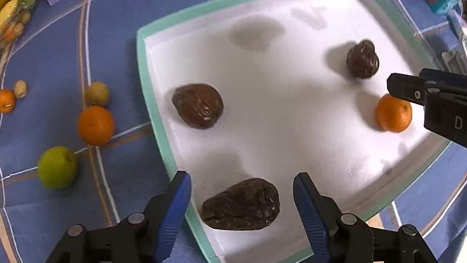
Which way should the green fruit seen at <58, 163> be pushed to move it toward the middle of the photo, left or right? right
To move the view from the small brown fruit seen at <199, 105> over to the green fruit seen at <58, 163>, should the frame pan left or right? left
